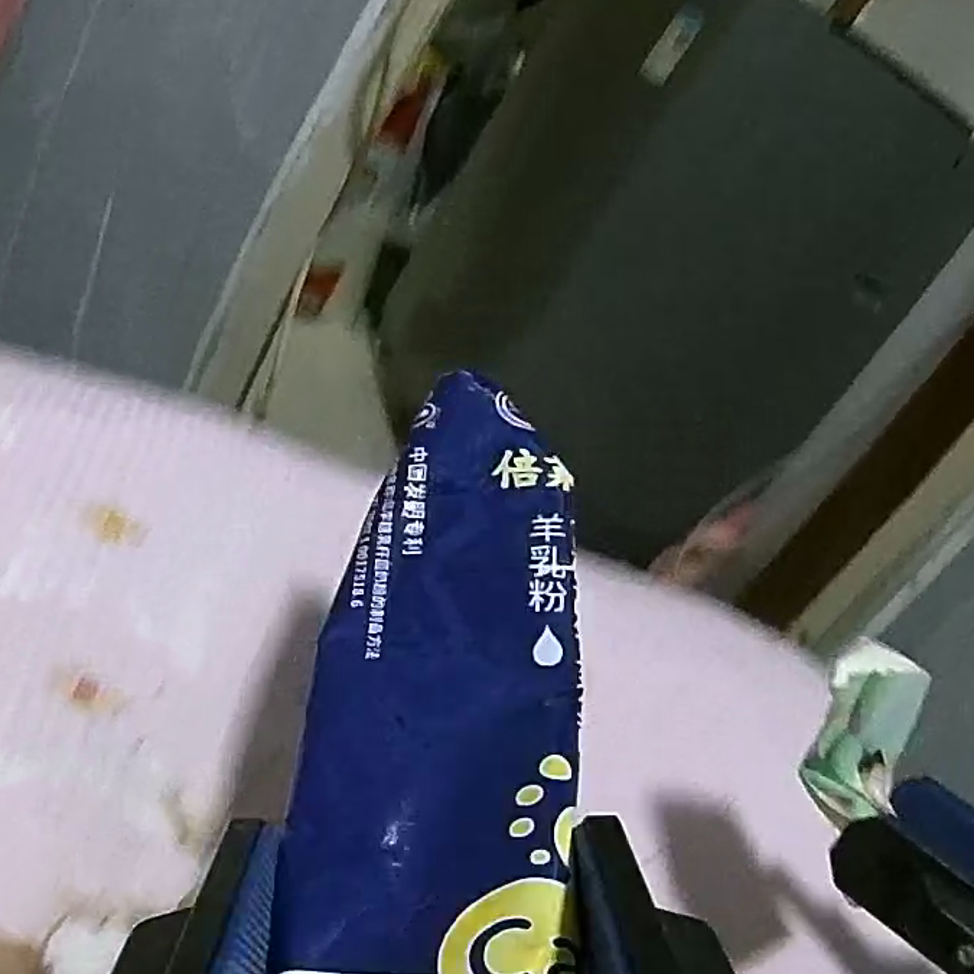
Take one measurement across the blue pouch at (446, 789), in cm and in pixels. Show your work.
Real size ≈ 4.1 cm
Edges: (294, 794), (576, 785)
Apparent size = √((576 − 294)² + (794 − 785)²) = 282 px
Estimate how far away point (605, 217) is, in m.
0.931
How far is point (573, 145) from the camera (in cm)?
102.6
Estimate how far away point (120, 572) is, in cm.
20.7
